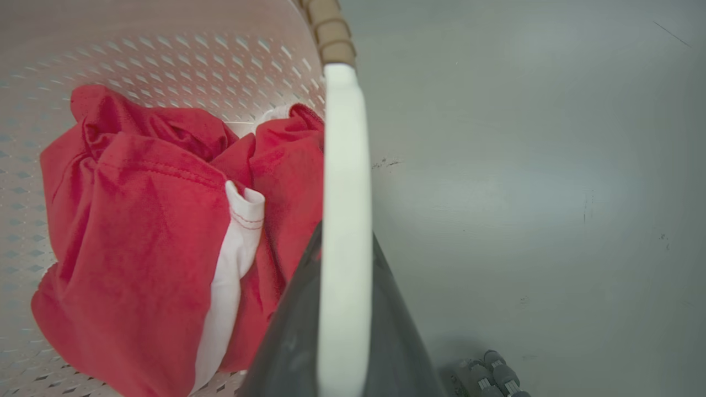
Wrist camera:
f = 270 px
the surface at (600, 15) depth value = 27 cm
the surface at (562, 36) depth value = 28 cm
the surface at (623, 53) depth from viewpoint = 26 cm
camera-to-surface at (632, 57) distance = 26 cm
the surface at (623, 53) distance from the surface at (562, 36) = 6 cm
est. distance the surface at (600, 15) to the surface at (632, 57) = 6 cm
